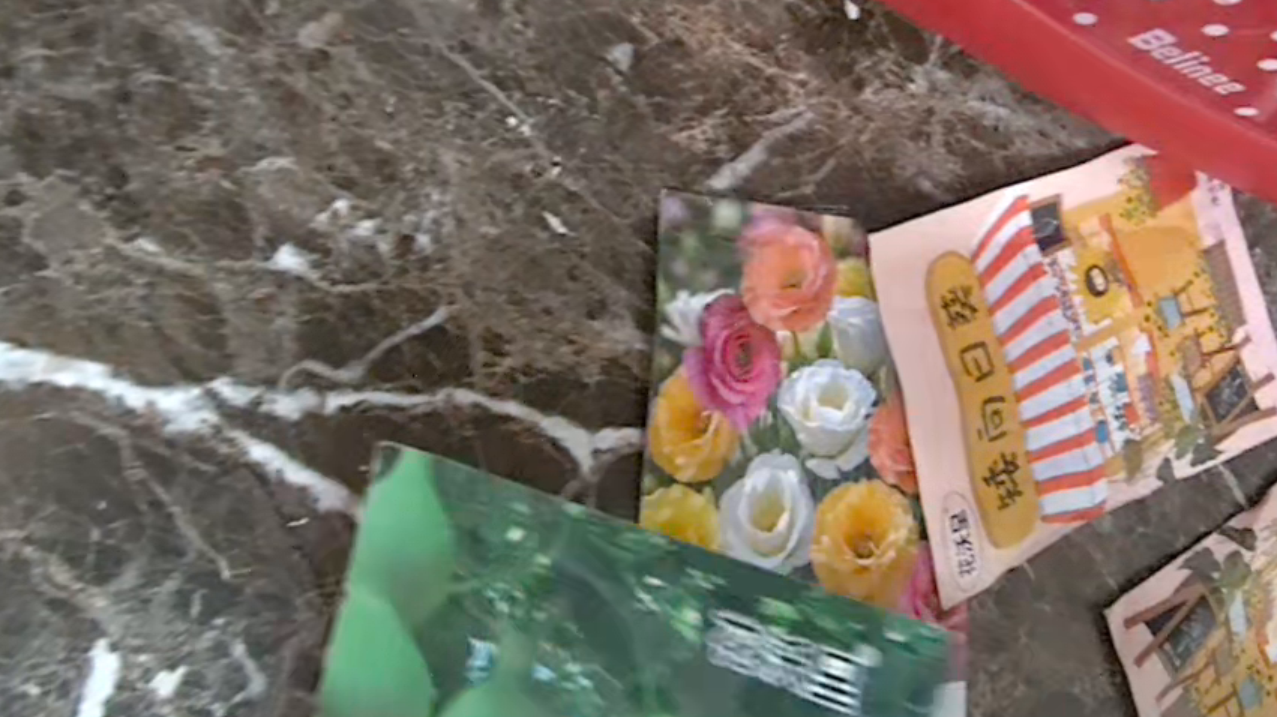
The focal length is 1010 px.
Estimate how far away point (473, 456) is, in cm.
26.1
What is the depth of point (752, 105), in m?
0.306
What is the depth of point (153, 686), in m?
0.227
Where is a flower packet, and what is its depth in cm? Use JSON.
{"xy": [1088, 363], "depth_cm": 34.3}
